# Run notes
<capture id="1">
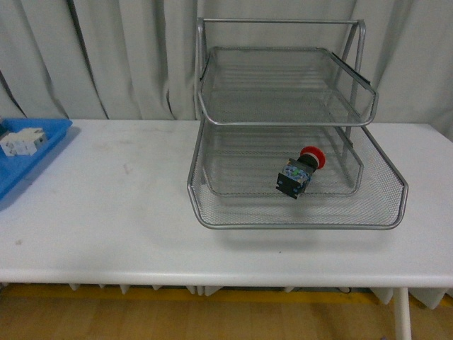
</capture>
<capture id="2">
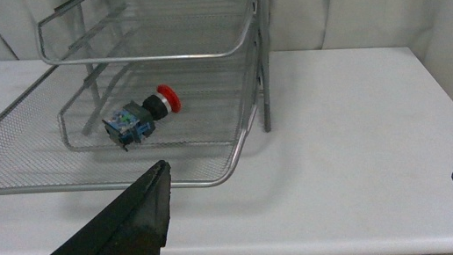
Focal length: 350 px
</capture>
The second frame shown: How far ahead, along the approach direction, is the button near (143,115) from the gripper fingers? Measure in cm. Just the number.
22.7

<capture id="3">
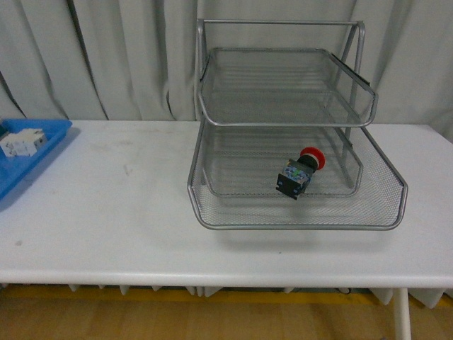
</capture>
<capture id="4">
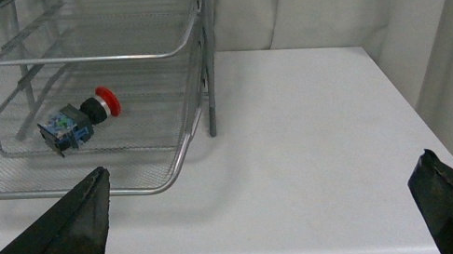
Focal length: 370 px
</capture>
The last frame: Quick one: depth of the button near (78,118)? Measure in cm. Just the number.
37.1

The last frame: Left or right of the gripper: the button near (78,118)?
left

